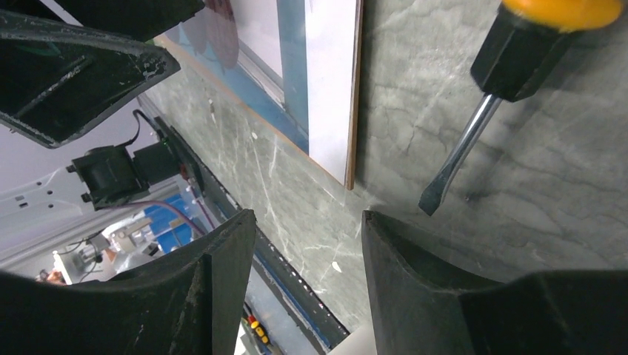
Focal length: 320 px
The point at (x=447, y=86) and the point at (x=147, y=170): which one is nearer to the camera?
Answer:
I'd say the point at (x=447, y=86).
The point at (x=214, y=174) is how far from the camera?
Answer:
I'd say 409 mm.
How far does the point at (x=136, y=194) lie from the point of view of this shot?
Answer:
Its depth is about 489 mm.
